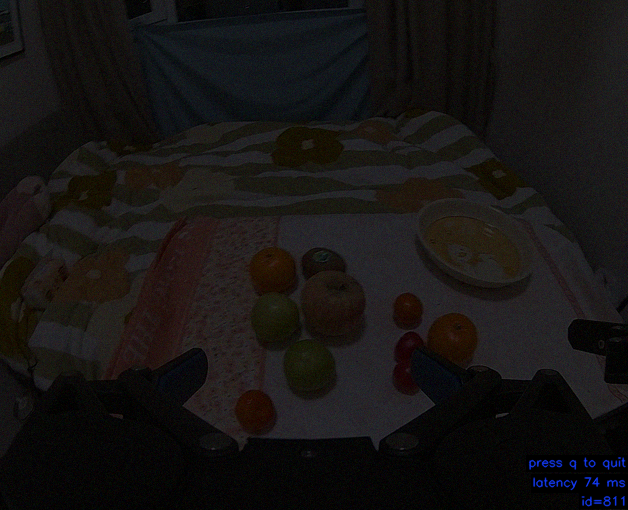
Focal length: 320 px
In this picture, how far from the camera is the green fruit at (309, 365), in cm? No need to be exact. About 29 centimeters from the camera.
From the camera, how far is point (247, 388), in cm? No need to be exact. Its depth is about 31 centimeters.
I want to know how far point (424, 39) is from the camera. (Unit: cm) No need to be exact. Close to 108 centimeters.
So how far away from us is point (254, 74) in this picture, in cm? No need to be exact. The depth is 140 centimeters.
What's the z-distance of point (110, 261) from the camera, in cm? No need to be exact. Depth: 77 centimeters.
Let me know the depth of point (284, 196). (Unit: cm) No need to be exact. I'd say 93 centimeters.
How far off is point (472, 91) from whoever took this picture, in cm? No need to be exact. 132 centimeters.
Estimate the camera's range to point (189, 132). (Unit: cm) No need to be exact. I'd say 134 centimeters.
